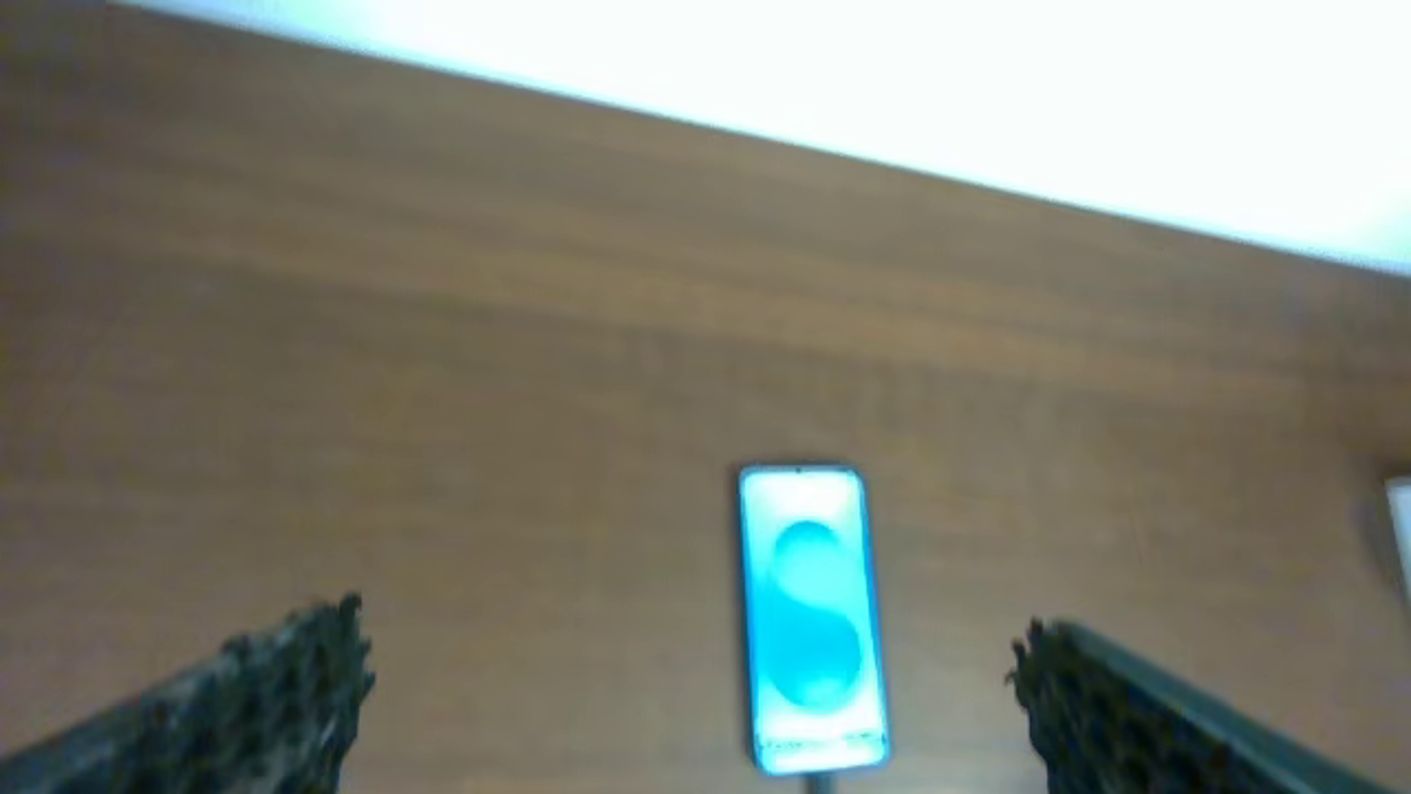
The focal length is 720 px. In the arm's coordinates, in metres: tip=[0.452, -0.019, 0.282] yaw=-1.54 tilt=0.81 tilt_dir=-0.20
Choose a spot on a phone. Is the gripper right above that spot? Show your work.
Phone: pixel (805, 539)
Spot straight below the gripper: (568, 642)
Gap right in the picture ~ 0.128 m
Gap up in the picture ~ 0.056 m
Picture right, in the arm's axes = (cos(yaw), sin(yaw)) = (cos(-1.54), sin(-1.54)) = (0.031, -1.000)
Picture up, in the arm's axes = (-sin(yaw), cos(yaw)) = (1.000, 0.031)
Move = gap right * picture right + gap up * picture up = 0.128 * (0.031, -1.000) + 0.056 * (1.000, 0.031) = (0.060, -0.126) m
New position = tip + move = (0.452, -0.019) + (0.060, -0.126) = (0.512, -0.145) m
Length of the move = sqrt(0.060**2 + (-0.126)**2) = 0.140 m
Lined up (within 0.02 m)? 0.140 >= 0.02, so no
